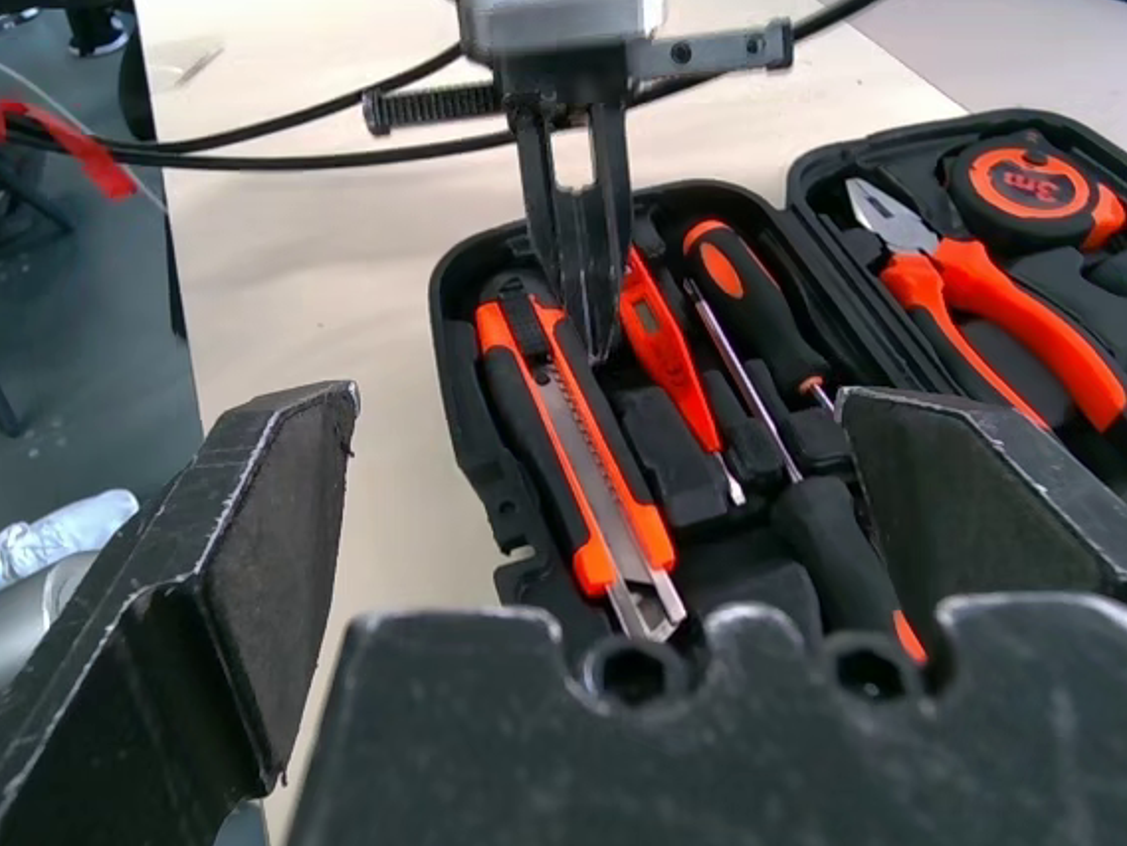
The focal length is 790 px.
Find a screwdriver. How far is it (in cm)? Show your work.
Position in the image: (725, 268)
Opposite edges: (739, 335), (785, 301)
Apparent span = sqrt((785 - 739)**2 + (335 - 301)**2) = 57 px
Real span ~ 2.1 cm
Depth = focal length * real span / apparent span = 790 * 2.1 / 57 = 29.1 cm
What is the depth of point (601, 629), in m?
0.221
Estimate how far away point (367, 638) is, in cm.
5.1
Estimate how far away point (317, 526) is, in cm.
8.6
